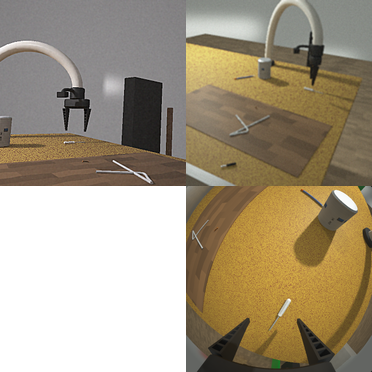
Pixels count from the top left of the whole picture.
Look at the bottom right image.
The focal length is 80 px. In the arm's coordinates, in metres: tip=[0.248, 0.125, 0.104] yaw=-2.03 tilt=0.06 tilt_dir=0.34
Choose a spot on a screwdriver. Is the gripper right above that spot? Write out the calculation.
Screwdriver: pixel (282, 310)
Where the gripper would land: (275, 309)
Offset right in the picture ≈ 0.019 m
Offset up in the picture ≈ 0.003 m
Picture right, in the arm's axes = (cos(yaw), sin(yaw)) = (cos(-2.03), sin(-2.03)) = (-0.443, -0.896)
Picture up, in the arm's axes = (-sin(yaw), cos(yaw)) = (0.896, -0.443)
Move = offset right × picture right + offset up × picture up = 0.019 × (-0.443, -0.896) + 0.003 × (0.896, -0.443) = (-0.006, -0.018) m
Target = tip + move = (0.248, 0.125) + (-0.006, -0.018) = (0.242, 0.107) m
Distance to move = √((-0.006)² + (-0.018)²) = 0.019 m
Lined up (within 0.02 m)? 0.019 < 0.02, so yes
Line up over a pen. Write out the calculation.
Pen: pixel (312, 197)
Where the gripper would land: (275, 309)
Offset right in the picture ≈ 0.136 m
Offset up in the picture ≈ 0.363 m
Picture right, in the arm's axes = (cos(yaw), sin(yaw)) = (cos(-2.03), sin(-2.03)) = (-0.443, -0.896)
Picture up, in the arm's axes = (-sin(yaw), cos(yaw)) = (0.896, -0.443)
Move = offset right × picture right + offset up × picture up = 0.136 × (-0.443, -0.896) + 0.363 × (0.896, -0.443) = (0.265, -0.283) m
Target = tip + move = (0.248, 0.125) + (0.265, -0.283) = (0.513, -0.158) m
Distance to move = √(0.265² + (-0.283)²) = 0.388 m
Lined up already (within 0.02 m)? 0.388 ≥ 0.02, so no
